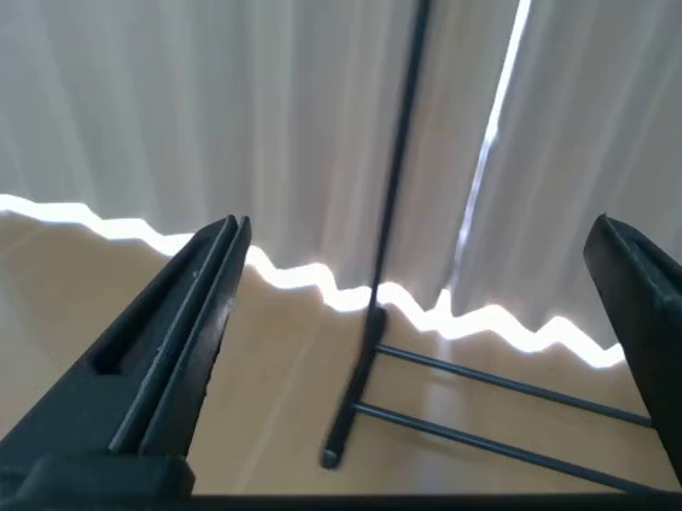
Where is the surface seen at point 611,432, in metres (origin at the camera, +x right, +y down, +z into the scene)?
(0.543, 0.356, 0.882)

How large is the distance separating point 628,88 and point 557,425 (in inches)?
25.30

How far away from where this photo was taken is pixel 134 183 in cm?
119.4

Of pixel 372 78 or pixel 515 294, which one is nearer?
pixel 372 78

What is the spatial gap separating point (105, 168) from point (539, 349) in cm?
113.5

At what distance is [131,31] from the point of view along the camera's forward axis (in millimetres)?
965

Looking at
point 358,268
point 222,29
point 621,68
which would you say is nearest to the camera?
point 621,68

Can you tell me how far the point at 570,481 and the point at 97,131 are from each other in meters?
1.25

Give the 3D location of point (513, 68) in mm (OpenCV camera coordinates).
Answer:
(297, -322, 773)

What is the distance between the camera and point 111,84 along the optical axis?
3.445 ft

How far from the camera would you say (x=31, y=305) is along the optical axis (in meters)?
1.07

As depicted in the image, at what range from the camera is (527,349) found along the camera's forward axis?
104.6 cm

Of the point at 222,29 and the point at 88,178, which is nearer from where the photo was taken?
the point at 222,29

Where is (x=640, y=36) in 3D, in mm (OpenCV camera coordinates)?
(475, -350, 693)

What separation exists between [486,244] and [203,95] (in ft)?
2.22

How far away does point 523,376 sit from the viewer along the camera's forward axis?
0.98 meters

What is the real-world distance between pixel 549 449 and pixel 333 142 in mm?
746

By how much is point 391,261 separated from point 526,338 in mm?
368

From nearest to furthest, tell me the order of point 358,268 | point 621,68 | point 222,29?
point 621,68, point 222,29, point 358,268

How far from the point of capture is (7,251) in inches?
47.70

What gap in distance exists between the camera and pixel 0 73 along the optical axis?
1128 mm

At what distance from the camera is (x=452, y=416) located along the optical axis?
898 millimetres

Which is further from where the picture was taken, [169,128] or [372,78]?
[169,128]
